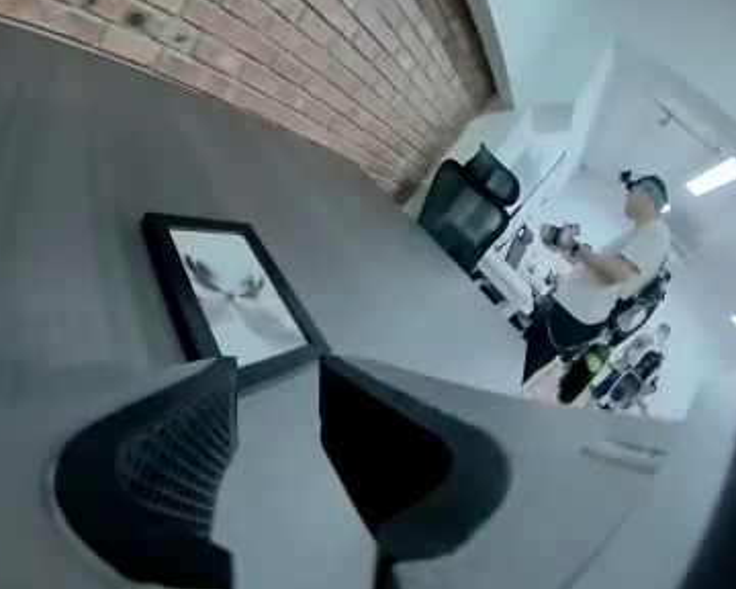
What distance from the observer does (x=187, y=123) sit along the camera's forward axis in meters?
0.371

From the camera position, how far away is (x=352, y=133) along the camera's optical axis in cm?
96.6

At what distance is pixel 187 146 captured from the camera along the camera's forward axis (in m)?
0.329

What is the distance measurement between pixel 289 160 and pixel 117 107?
14.10 inches

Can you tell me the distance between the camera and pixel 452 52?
0.950m

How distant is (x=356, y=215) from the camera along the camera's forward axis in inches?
24.39

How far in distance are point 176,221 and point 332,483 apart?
0.750 ft

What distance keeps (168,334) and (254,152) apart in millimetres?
417

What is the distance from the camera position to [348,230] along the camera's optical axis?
1.729 ft

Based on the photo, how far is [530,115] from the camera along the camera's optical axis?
1.451 meters

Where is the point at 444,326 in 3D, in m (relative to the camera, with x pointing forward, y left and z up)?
(0.537, -0.127, -0.054)

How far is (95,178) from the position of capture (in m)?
0.186

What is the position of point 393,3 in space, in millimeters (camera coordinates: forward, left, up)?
(622, -119, 778)

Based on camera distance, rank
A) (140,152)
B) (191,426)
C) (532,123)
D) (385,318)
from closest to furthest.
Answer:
(191,426)
(140,152)
(385,318)
(532,123)

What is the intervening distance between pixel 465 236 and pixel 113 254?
1.530 m

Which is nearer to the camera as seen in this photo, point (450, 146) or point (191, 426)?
point (191, 426)

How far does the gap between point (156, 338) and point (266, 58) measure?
685 millimetres

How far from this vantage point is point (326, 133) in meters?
0.880

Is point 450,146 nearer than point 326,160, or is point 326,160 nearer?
point 326,160

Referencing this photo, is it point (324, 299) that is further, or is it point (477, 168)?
point (477, 168)

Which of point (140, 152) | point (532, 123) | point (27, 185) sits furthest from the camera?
point (532, 123)

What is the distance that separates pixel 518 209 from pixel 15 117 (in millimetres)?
2936

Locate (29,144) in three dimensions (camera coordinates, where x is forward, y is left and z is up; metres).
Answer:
(0.141, 0.283, 0.110)
